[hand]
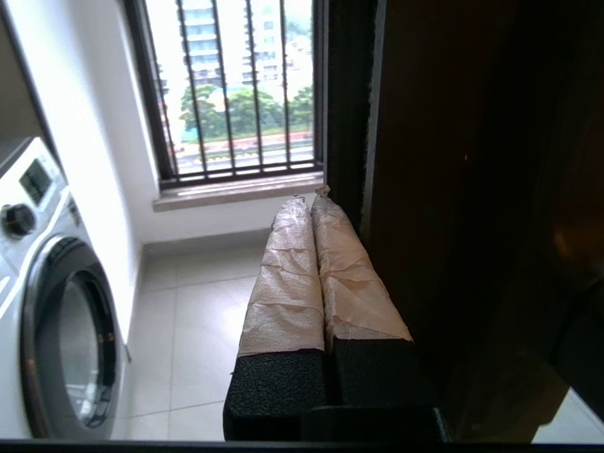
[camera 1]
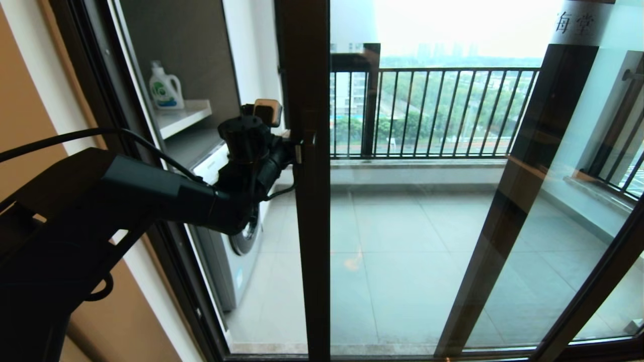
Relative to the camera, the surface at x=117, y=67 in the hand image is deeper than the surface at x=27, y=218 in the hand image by 0.80 metres.
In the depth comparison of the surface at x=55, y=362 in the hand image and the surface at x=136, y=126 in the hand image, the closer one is the surface at x=55, y=362 in the hand image.
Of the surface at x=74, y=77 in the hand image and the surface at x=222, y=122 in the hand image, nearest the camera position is the surface at x=74, y=77 in the hand image.
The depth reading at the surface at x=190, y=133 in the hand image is 1.88 metres.
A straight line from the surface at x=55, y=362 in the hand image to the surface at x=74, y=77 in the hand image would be 0.94 metres long.
